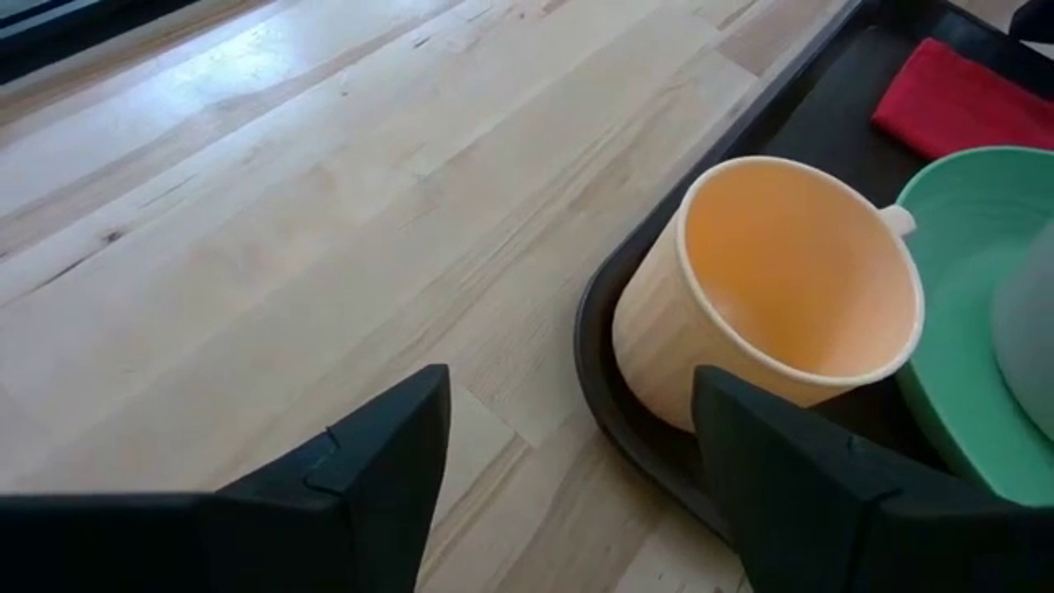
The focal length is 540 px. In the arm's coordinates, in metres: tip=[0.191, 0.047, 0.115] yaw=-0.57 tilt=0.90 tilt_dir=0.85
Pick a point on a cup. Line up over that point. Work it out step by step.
Cup: at (774, 290)
Going straight down, the gripper lands at: (502, 503)
Offset right in the picture ≈ 0.114 m
Offset up in the picture ≈ 0.086 m
Picture right, in the arm's axes = (cos(yaw), sin(yaw)) = (cos(-0.57), sin(-0.57)) = (0.842, -0.540)
Picture up, in the arm's axes = (-sin(yaw), cos(yaw)) = (0.540, 0.842)
Move = offset right * picture right + offset up * picture up = 0.114 * (0.842, -0.540) + 0.086 * (0.540, 0.842) = (0.142, 0.011) m
New position = tip + move = (0.191, 0.047) + (0.142, 0.011) = (0.333, 0.058) m
Length of the move = sqrt(0.142^2 + 0.011^2) = 0.142 m
Lined up to begin with (within 0.02 m)? 0.142 >= 0.02, so no
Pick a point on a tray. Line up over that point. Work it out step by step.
Tray: at (802, 124)
Going straight down, the gripper lands at: (502, 503)
Offset right in the picture ≈ 0.185 m
Offset up in the picture ≈ 0.234 m
Picture right, in the arm's axes = (cos(yaw), sin(yaw)) = (cos(-0.57), sin(-0.57)) = (0.842, -0.540)
Picture up, in the arm's axes = (-sin(yaw), cos(yaw)) = (0.540, 0.842)
Move = offset right * picture right + offset up * picture up = 0.185 * (0.842, -0.540) + 0.234 * (0.540, 0.842) = (0.282, 0.097) m
New position = tip + move = (0.191, 0.047) + (0.282, 0.097) = (0.473, 0.144) m
Length of the move = sqrt(0.282^2 + 0.097^2) = 0.298 m
Lined up to begin with (within 0.02 m)? 0.298 >= 0.02, so no
